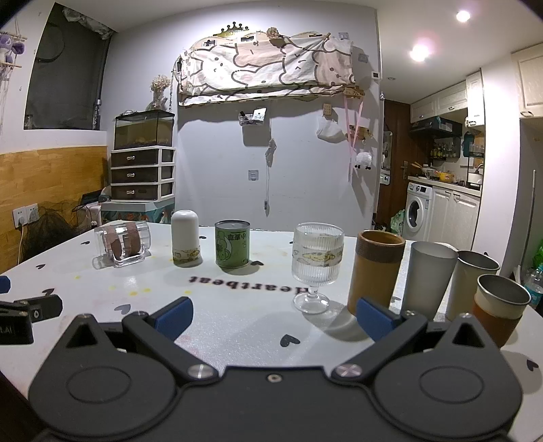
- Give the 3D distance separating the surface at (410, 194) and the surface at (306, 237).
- 10.0 feet
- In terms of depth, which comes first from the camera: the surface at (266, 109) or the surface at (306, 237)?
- the surface at (306, 237)
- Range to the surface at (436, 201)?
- 7.4 feet
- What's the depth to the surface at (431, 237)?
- 7.6 feet
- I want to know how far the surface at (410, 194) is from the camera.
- 9.4 feet
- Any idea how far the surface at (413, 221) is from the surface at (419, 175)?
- 2.2 feet
